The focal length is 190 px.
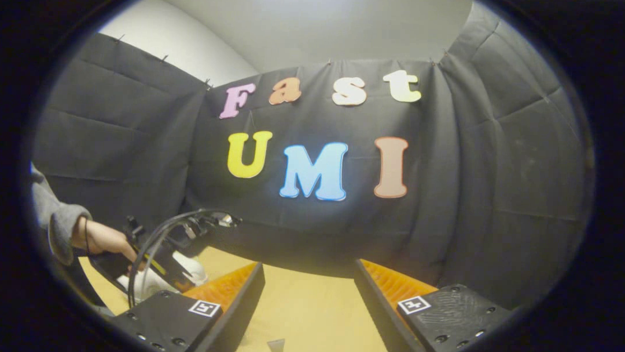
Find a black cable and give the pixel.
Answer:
(169, 228)

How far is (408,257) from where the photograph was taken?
651mm

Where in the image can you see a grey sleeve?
[50, 217]

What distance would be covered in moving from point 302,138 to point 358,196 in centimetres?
42.3

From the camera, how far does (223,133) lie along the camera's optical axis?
1.11 m

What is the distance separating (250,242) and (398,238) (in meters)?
0.73

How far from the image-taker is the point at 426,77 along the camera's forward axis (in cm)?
75.7

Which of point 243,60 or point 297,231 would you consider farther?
point 243,60

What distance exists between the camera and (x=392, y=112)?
0.79 metres

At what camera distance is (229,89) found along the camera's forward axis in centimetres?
121.5

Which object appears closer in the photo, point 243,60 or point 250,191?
point 250,191

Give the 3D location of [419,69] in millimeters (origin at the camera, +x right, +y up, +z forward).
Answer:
(638, 713, 778)

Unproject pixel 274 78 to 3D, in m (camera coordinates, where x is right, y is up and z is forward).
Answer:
(-0.256, 0.758, 1.082)

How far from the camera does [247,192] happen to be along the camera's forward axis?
946 mm

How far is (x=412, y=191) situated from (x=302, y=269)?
0.65 metres

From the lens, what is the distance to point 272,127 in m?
0.98

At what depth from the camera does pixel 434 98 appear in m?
0.72

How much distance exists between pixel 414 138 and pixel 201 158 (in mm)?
1311
